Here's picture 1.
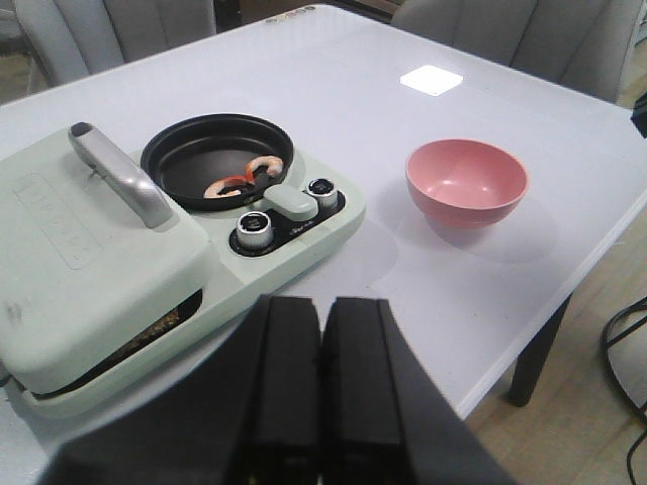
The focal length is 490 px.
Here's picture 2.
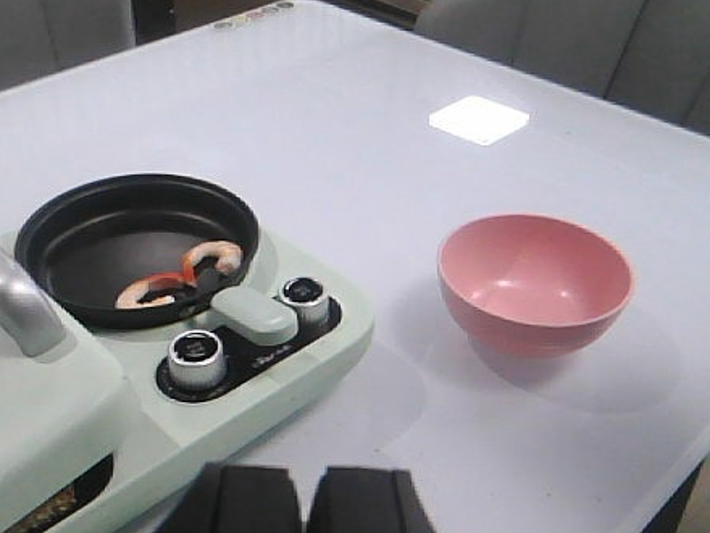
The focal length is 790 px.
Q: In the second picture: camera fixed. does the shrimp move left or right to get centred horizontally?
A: right
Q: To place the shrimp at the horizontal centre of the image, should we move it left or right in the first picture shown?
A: right
